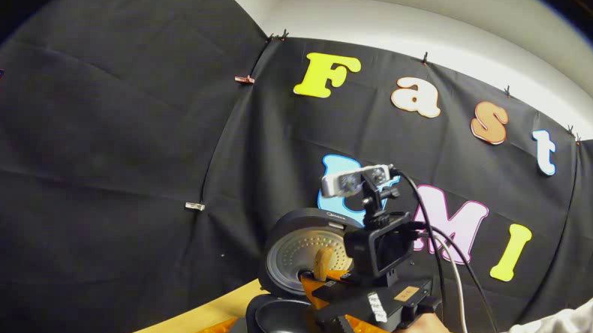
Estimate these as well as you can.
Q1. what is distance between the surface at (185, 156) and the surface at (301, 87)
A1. 71 cm

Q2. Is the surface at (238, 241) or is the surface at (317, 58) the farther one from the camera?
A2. the surface at (317, 58)

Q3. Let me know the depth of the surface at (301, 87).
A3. 125 cm

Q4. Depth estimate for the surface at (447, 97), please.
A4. 101 cm

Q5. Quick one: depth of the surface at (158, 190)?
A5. 83 cm

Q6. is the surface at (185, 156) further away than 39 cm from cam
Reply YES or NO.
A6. YES

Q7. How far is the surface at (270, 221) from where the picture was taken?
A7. 107 cm

